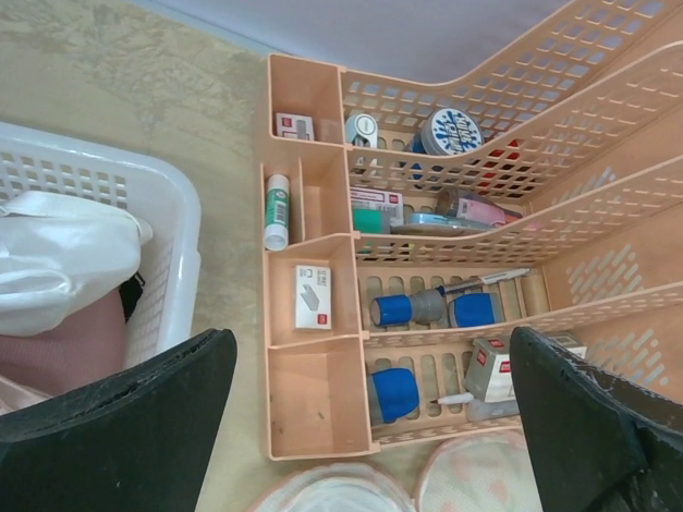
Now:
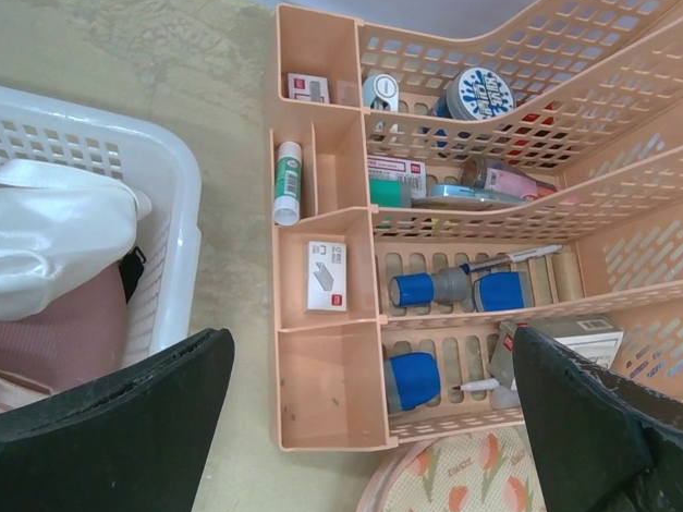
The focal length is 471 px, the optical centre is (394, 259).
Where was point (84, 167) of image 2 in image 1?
[92, 198]
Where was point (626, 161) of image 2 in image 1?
[584, 192]
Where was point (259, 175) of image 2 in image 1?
[249, 206]
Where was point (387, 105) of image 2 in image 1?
[367, 141]
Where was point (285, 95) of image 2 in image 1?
[275, 133]
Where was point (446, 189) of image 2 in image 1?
[421, 217]
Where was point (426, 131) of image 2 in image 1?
[403, 165]
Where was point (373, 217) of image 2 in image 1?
[355, 242]
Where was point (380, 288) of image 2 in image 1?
[362, 308]
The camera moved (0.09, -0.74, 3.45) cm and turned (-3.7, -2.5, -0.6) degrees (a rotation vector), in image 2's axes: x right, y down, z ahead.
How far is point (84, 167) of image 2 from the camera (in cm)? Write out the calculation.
Match in image 1: (92, 198)
Lens distortion: small
With the camera's turn undone = (92, 198) rotated by (3.7, 2.5, 0.6) degrees = (118, 166)
Parallax in x = 118 − 84 = 34 px
Pixels from centre = 118 − 394 = -276 px
Depth = (focal length × move right − pixels from centre × move ahead) / parallax = (471 × 0.09 − (-276) × 3.45) / 34 = (42.39 − (-952.2)) / 34 = 994.59 / 34 = 29.3 cm
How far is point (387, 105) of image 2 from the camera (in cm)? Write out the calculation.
Match in image 1: (367, 141)
Lens distortion: small
With the camera's turn undone = (367, 141) rotated by (3.7, 2.5, 0.6) degrees = (389, 108)
Parallax in y = 108 − 105 = 3 px, too small to triangulate
Depth by eye ≈ 43.3 cm
